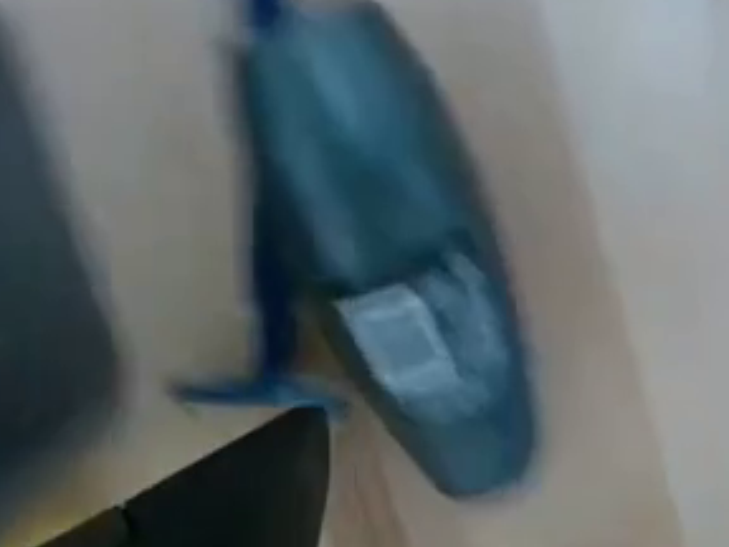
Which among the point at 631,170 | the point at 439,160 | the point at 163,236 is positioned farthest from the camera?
the point at 163,236

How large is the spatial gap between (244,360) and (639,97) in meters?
0.115

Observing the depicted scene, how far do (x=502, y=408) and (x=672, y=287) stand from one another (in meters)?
0.053

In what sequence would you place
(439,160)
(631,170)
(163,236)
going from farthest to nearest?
(163,236)
(631,170)
(439,160)

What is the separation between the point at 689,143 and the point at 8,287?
0.558ft

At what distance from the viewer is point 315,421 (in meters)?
0.103

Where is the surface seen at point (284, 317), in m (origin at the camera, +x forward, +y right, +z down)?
(0.206, -0.019, 0.011)

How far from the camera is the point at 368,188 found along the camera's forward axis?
0.158 meters

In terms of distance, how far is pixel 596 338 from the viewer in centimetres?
19.5

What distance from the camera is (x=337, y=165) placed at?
158mm

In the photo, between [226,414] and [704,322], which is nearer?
[704,322]

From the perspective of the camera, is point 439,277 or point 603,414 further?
point 603,414

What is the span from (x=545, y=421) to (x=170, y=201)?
106 mm

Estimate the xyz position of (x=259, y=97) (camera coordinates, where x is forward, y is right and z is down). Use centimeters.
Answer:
(16.0, -1.9, -3.3)

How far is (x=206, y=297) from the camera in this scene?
20.9 cm

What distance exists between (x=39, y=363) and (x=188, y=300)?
0.042 metres

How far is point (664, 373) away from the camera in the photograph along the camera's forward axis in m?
0.193

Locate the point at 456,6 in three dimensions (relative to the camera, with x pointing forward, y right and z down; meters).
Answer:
(0.192, 0.022, -0.062)

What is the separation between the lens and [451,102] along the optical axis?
19.4cm

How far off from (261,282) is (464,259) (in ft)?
0.202

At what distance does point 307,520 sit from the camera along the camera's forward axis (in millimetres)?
97

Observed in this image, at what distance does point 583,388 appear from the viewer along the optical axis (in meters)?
0.197

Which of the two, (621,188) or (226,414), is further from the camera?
(226,414)
